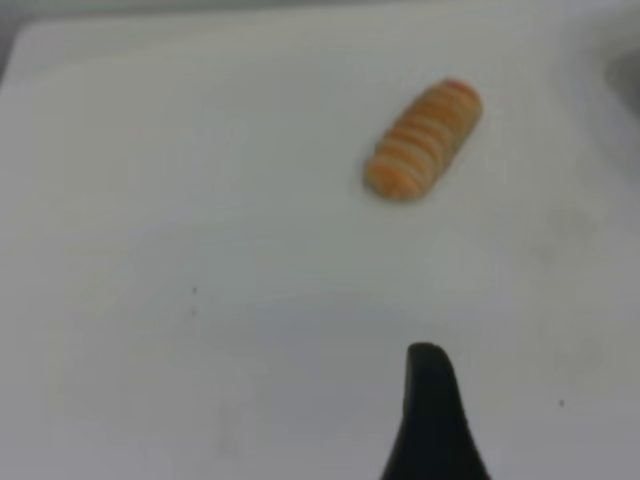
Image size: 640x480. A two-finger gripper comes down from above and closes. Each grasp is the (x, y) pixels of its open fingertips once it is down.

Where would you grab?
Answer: [[385, 126], [463, 165]]

